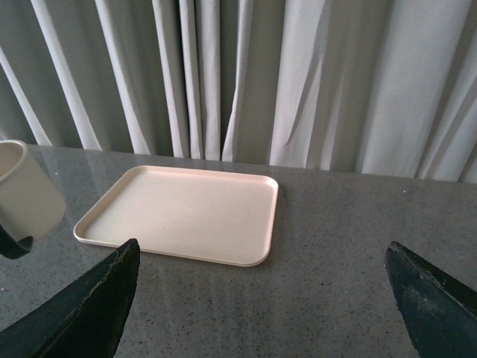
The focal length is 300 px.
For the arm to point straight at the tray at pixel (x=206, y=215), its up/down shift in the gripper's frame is 0.229 meters down.
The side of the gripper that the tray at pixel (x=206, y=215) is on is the left.
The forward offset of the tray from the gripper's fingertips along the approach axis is 0.328 meters.
